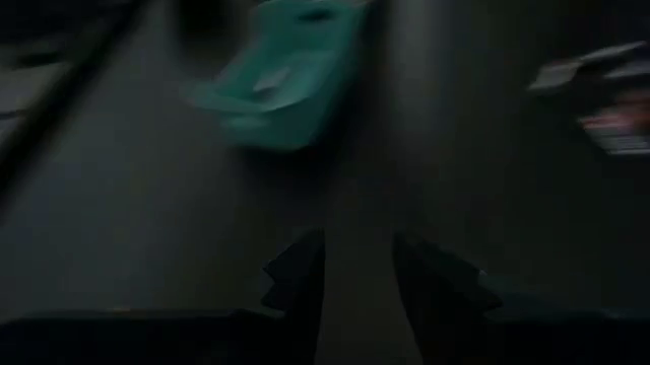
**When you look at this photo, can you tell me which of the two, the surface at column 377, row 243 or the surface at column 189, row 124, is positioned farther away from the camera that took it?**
The surface at column 189, row 124.

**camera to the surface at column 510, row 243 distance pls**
0.207 m.

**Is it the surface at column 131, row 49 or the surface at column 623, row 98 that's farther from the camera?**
The surface at column 131, row 49.

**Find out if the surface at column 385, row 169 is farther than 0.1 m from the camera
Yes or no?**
Yes.

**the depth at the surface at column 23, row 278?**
0.256 m.

